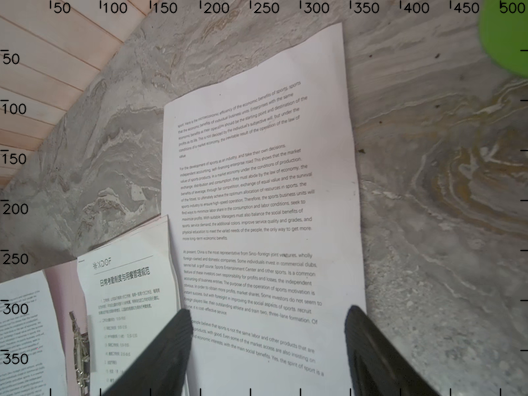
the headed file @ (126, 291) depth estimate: 283 mm.
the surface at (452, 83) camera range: 130 mm.
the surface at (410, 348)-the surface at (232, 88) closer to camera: The surface at (410, 348).
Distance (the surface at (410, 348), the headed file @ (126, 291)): 302 mm.
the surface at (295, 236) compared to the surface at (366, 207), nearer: The surface at (366, 207).
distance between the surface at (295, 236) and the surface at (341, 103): 100 mm.
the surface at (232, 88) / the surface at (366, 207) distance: 160 mm.
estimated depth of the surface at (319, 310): 163 mm.
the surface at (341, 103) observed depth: 162 mm.
